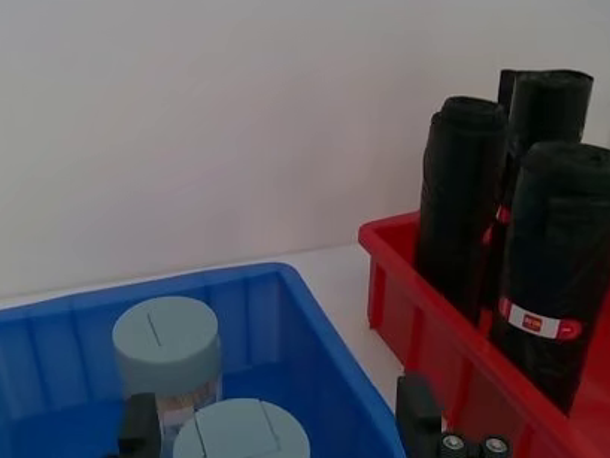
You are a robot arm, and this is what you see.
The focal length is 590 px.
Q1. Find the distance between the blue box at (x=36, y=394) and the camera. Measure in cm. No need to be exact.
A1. That's 31 cm.

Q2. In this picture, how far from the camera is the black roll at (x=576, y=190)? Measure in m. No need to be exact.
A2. It's about 0.22 m away.

